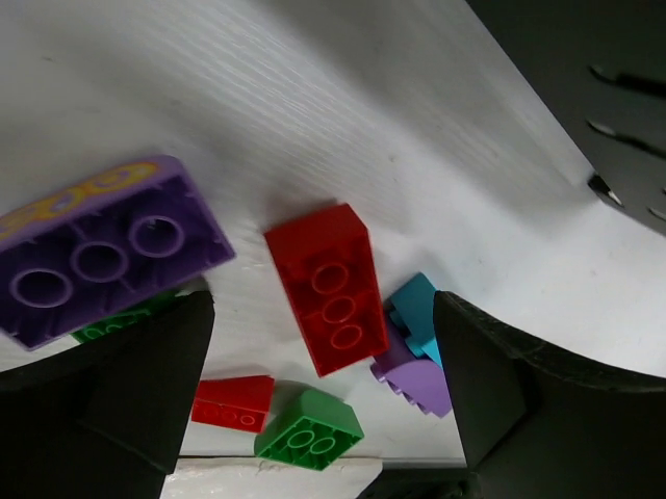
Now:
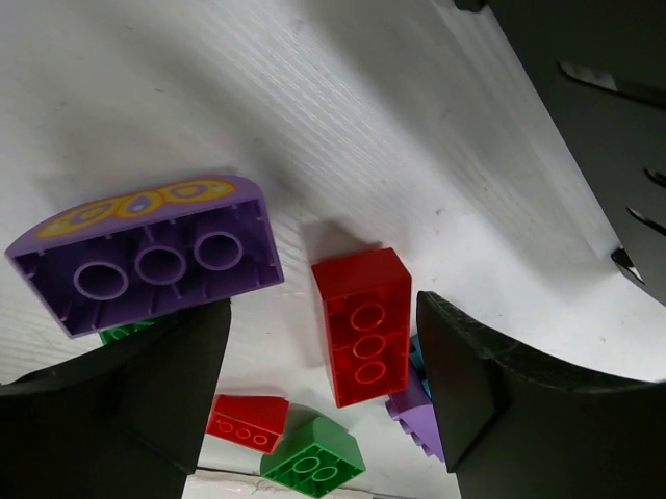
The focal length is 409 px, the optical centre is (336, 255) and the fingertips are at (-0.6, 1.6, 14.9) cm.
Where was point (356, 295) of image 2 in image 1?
[313, 257]
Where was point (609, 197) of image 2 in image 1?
[569, 116]
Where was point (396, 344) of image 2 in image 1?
[368, 304]
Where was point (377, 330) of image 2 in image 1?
[343, 291]
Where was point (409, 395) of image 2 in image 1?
[392, 355]
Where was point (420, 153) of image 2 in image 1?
[359, 95]
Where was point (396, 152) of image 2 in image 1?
[332, 97]
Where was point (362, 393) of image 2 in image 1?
[342, 359]
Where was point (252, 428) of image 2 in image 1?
[237, 410]
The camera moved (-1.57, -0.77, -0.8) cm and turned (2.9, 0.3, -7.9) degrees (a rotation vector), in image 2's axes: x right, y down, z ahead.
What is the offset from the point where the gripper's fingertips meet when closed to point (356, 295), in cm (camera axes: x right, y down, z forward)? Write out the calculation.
Match in image 1: (313, 257)
Lens distortion: small
With the camera's turn undone = (313, 257) rotated by (-2.9, -0.3, 7.9) degrees = (309, 274)
Parallax in x = 309 - 356 = -47 px
Pixels from centre = 309 - 336 = -27 px
Depth = (focal length * move right - pixels from centre * move ahead) / parallax = (409 * (-1.57) - (-27) * (-0.8)) / (-47) = (-642.13 - 21.6) / (-47) = -663.73 / (-47) = 14.1 cm
Right of the camera = (x - centre x) * depth / focal length = (356 - 336) * 14.1 / 409 = 0.7 cm
Down from the camera = (y - centre y) * depth / focal length = (295 - 255) * 14.1 / 409 = 1.4 cm
From the fingertips = (right, down, depth) - fingertips = (0.7, 1.4, 14.1) - (-0.6, 1.6, 14.9) = (1.3, -0.2, -0.8) cm
Between the fingers? yes
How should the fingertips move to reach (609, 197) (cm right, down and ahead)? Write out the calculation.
Match in image 1: (569, 116)
Lens distortion: small
With the camera's turn undone = (569, 116) rotated by (-2.9, -0.3, 7.9) degrees = (578, 171)
Parallax in x = 578 - 609 = -31 px
Pixels from centre = 578 - 336 = 242 px
Depth = (focal length * move right - pixels from centre * move ahead) / parallax = (409 * (-1.57) - 242 * (-0.8)) / (-31) = (-642.13 - (-193.6)) / (-31) = -448.53 / (-31) = 14.5 cm
Right of the camera = (x - centre x) * depth / focal length = (609 - 336) * 14.5 / 409 = 9.7 cm
Down from the camera = (y - centre y) * depth / focal length = (197 - 255) * 14.5 / 409 = -2.1 cm
From the fingertips = (right, down, depth) - fingertips = (9.7, -2.1, 14.5) - (-0.6, 1.6, 14.9) = (10.3, -3.7, -0.4) cm
Between the fingers? no
